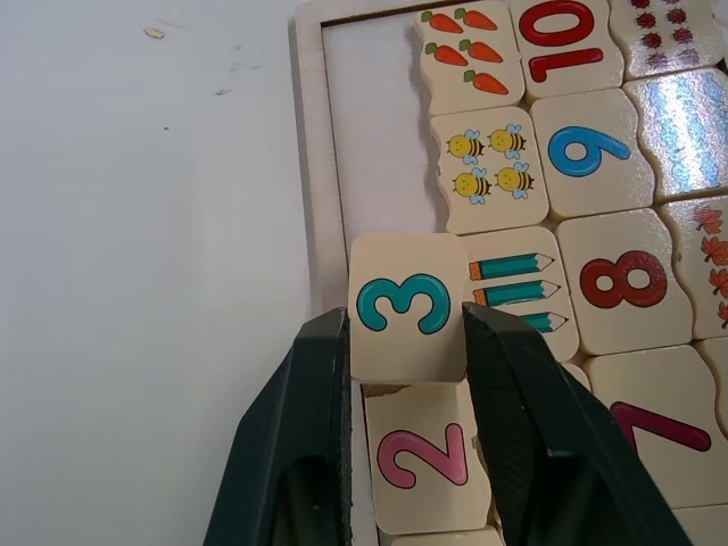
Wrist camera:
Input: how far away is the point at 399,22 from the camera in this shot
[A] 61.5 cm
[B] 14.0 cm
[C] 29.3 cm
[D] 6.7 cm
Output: [B] 14.0 cm
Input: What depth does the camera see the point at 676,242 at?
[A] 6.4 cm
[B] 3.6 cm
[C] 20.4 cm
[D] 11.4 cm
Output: [D] 11.4 cm
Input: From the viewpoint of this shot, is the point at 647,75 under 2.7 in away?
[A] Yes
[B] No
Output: [B] No
